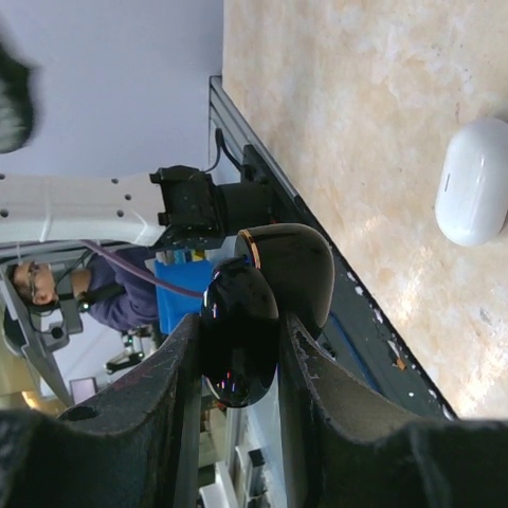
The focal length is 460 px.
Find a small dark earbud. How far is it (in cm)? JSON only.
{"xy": [238, 311], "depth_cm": 12.2}
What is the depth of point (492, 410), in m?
0.270
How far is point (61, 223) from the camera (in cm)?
42.0
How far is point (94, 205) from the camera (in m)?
0.434
